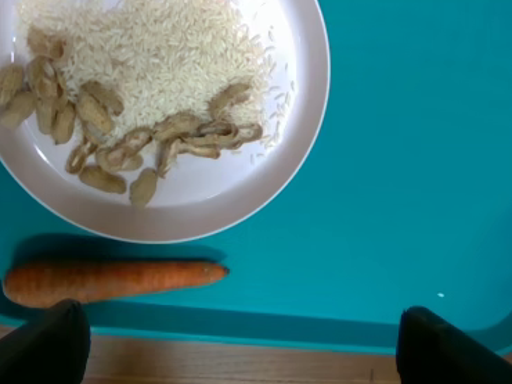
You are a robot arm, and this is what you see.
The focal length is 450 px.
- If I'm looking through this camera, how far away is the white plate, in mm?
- 275 mm.
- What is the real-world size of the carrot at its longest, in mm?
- 117 mm.
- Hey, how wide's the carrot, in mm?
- 20 mm.
